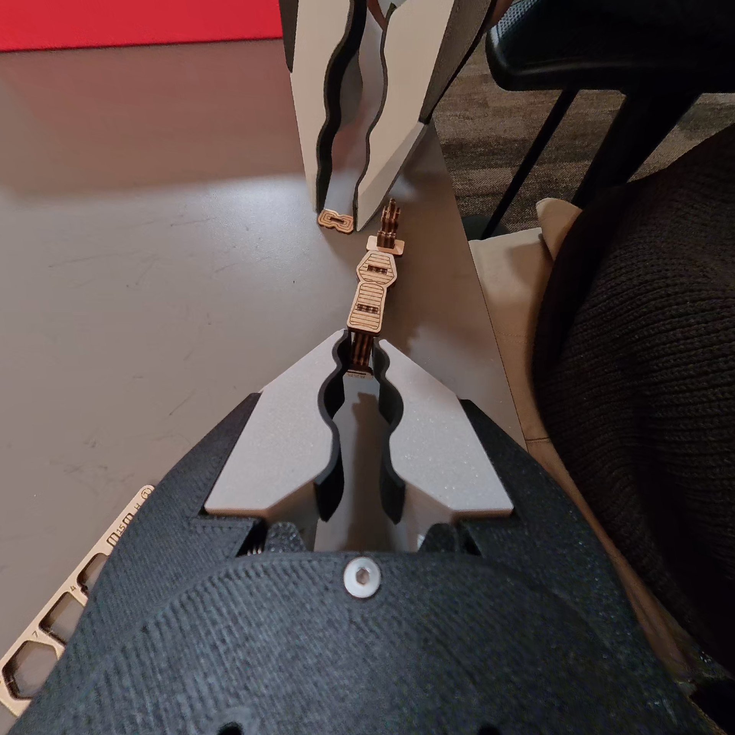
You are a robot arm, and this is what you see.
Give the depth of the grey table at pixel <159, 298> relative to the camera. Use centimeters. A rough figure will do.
Approximately 18 cm
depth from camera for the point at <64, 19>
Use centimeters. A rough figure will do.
Approximately 21 cm
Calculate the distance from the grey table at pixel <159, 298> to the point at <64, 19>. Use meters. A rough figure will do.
Approximately 0.22 m
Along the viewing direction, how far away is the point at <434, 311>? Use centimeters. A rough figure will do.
Approximately 18 cm
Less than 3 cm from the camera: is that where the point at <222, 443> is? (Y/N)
N
